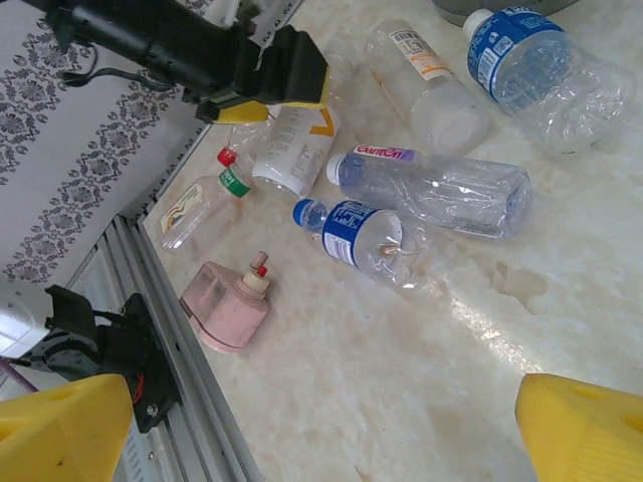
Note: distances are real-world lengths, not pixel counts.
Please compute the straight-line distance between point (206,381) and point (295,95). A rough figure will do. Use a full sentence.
A string stretched from point (206,381) to point (295,95) would measure 34 centimeters.
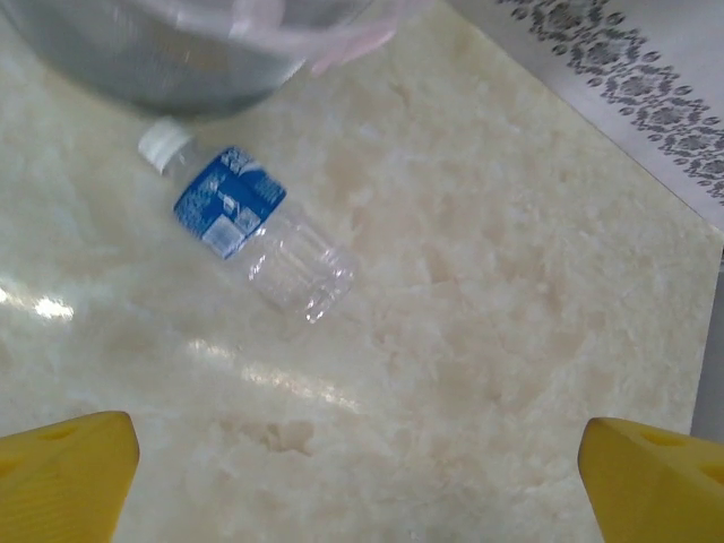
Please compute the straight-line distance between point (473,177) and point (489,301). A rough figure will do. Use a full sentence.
A string stretched from point (473,177) to point (489,301) would measure 13 centimeters.
